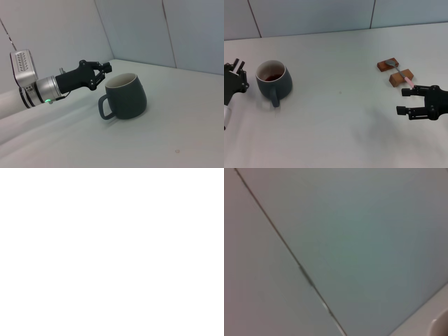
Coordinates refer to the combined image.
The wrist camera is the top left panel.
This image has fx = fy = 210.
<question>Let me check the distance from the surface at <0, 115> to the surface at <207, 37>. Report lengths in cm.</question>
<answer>52.5</answer>
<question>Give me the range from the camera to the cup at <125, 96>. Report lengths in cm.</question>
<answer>47.7</answer>
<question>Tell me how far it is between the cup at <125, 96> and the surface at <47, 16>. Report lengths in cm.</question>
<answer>54.2</answer>
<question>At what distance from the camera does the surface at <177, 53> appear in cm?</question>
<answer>65.1</answer>
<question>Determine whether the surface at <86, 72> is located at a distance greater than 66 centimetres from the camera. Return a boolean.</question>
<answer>false</answer>
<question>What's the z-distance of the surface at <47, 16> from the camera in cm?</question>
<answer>83.3</answer>
